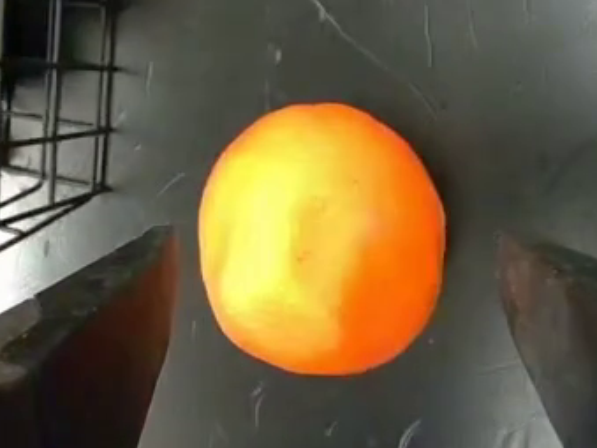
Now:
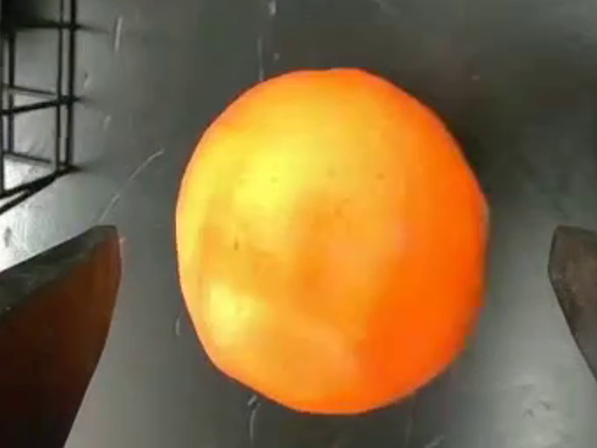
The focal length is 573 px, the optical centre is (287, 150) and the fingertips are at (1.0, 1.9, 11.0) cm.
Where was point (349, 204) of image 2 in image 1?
[331, 204]
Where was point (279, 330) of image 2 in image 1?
[278, 305]
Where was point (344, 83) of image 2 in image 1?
[330, 114]
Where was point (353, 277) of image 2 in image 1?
[336, 260]
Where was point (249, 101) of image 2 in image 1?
[254, 129]
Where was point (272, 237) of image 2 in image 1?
[272, 230]
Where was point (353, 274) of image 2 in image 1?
[335, 257]
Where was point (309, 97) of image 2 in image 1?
[301, 124]
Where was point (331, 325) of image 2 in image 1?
[316, 294]
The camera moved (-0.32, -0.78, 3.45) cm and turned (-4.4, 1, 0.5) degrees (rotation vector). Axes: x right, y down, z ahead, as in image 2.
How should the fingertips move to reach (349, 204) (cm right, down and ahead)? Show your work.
In image 1: (331, 204)
Lens distortion: small
Corrected for the turn = (331, 204) rotated by (4.4, -1, -0.5) degrees = (321, 159)
Disparity in y = 159 - 204 = -45 px
Pixels from centre = 159 - 150 = 9 px
Depth = (focal length · move down - pixels from centre · move ahead) / disparity = (573 · (-0.78) - 9 · 3.45) / (-45) = (-446.94 - 31.05) / (-45) = -477.99 / (-45) = 10.6 cm
Right of the camera = (x - centre x) · depth / focal length = (349 - 287) · 10.6 / 573 = 1.1 cm
Down from the camera = (y - centre y) · depth / focal length = (204 - 150) · 10.6 / 573 = 1.0 cm
From the fingertips = (right, down, depth) - fingertips = (1.1, 1.0, 10.6) - (1.0, 1.9, 11.0) = (0.1, -0.9, -0.4) cm
If I closed now, would that point be between the fingertips? yes
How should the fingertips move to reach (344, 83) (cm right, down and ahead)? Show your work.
In image 1: (330, 114)
Lens distortion: small
Corrected for the turn = (330, 114) rotated by (4.4, -1, -0.5) degrees = (320, 69)
Disparity in x = 320 - 344 = -24 px
Pixels from centre = 320 - 287 = 33 px
Depth = (focal length · move right - pixels from centre · move ahead) / disparity = (573 · (-0.32) - 33 · 3.45) / (-24) = (-183.36 - 113.85) / (-24) = -297.21 / (-24) = 12.4 cm
Right of the camera = (x - centre x) · depth / focal length = (344 - 287) · 12.4 / 573 = 1.2 cm
Down from the camera = (y - centre y) · depth / focal length = (83 - 150) · 12.4 / 573 = -1.4 cm
From the fingertips = (right, down, depth) - fingertips = (1.2, -1.4, 12.4) - (1.0, 1.9, 11.0) = (0.2, -3.3, 1.4) cm
If I closed now, would that point be between the fingertips? no
